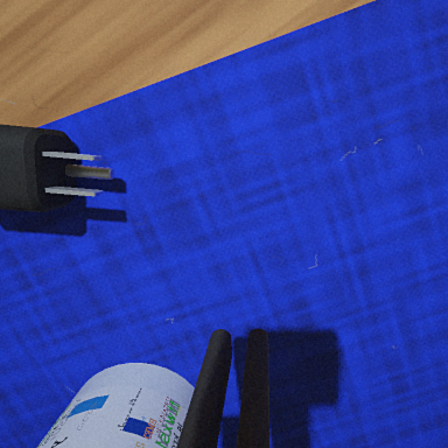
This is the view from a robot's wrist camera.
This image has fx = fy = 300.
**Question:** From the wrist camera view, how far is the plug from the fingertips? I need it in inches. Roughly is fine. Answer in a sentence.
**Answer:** That's about 4 inches.

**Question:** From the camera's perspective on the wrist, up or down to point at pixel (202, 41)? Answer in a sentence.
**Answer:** Move up in the image.

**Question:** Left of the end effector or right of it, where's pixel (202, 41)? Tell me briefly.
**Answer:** From what I can see, left.

